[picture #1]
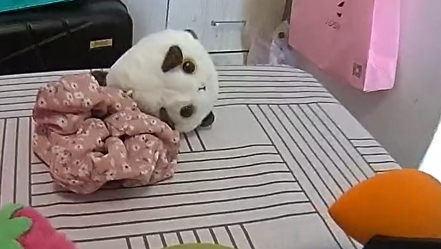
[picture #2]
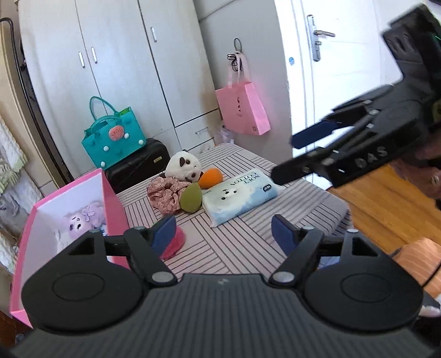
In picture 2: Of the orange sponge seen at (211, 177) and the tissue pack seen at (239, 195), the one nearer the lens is the tissue pack.
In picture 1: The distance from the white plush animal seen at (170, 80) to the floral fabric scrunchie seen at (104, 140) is 6.1 cm.
